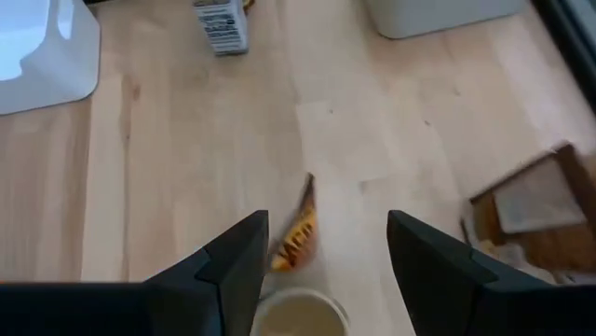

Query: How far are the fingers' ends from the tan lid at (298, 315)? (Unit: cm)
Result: 9.0 cm
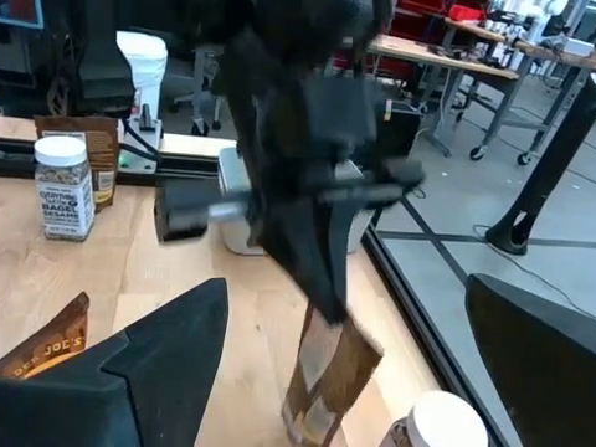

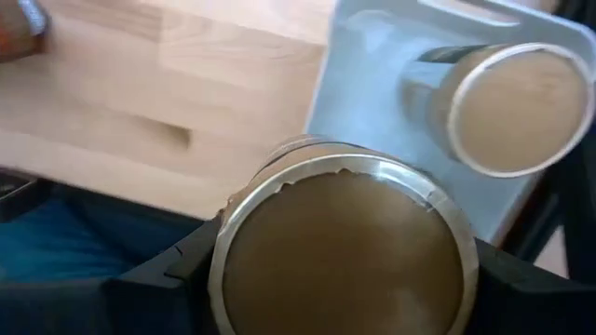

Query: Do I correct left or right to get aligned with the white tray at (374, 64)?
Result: right
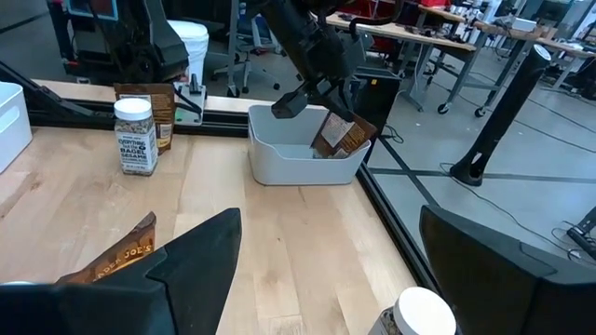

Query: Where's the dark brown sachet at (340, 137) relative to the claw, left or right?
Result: right
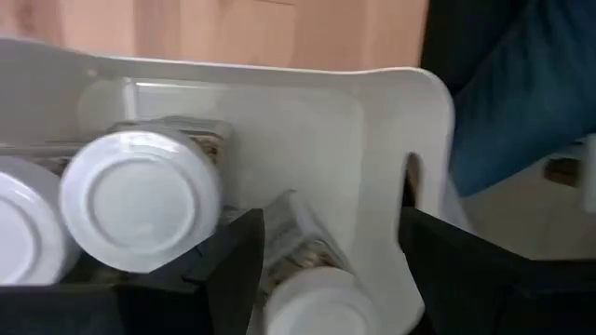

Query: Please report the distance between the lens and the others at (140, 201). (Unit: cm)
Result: 8.8 cm
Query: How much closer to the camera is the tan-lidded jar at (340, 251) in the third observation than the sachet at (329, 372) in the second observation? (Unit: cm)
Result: 17.2 cm
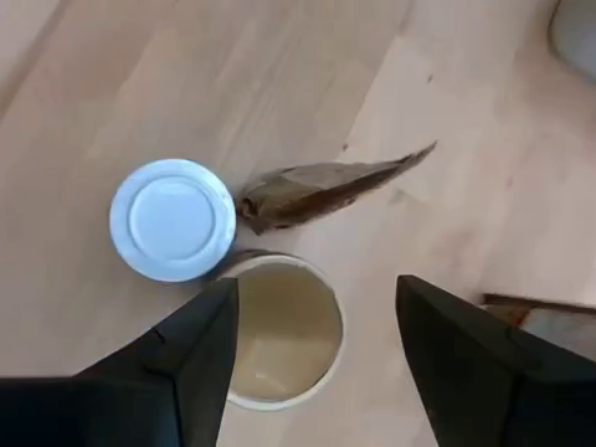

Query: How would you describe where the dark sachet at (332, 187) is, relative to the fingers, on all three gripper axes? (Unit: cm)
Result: right: 1.1 cm; up: 1.3 cm; forward: 6.1 cm
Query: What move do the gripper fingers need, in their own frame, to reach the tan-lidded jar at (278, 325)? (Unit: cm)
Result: left: 1.1 cm; down: 3.4 cm; forward: 3.3 cm
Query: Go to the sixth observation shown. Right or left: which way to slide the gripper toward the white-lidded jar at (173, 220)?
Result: left
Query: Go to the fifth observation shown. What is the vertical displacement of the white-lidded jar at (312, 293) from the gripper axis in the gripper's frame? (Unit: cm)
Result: down: 1.4 cm
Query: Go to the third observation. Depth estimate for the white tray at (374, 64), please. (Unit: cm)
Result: 23.3 cm
